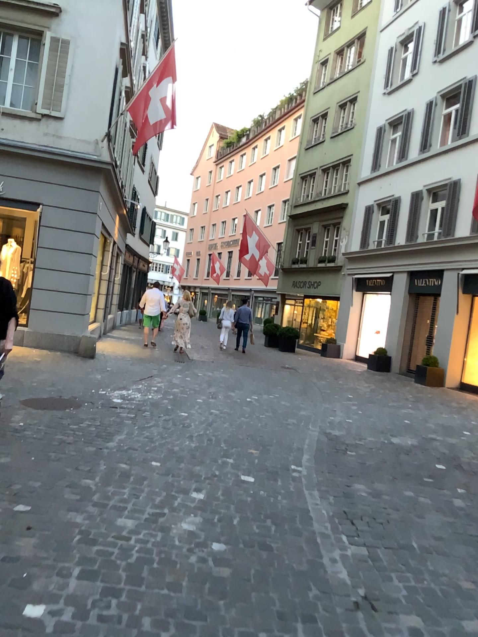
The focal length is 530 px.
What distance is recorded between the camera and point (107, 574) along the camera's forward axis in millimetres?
2467

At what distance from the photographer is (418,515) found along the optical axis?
13.0 ft

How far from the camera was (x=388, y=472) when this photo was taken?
500cm

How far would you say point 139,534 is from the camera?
115 inches

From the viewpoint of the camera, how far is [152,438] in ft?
16.3

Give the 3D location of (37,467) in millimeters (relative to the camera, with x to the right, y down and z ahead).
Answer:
(-1422, 1107, 3740)

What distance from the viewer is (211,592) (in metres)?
2.48

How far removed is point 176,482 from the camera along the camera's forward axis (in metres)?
3.88

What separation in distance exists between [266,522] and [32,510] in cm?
144

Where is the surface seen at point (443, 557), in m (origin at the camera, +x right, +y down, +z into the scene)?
(1.27, 1.52, 3.27)

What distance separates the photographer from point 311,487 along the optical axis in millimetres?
4297

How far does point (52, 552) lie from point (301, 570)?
4.27 feet

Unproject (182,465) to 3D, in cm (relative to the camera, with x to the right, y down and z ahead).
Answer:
(-46, 126, 432)

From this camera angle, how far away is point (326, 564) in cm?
296
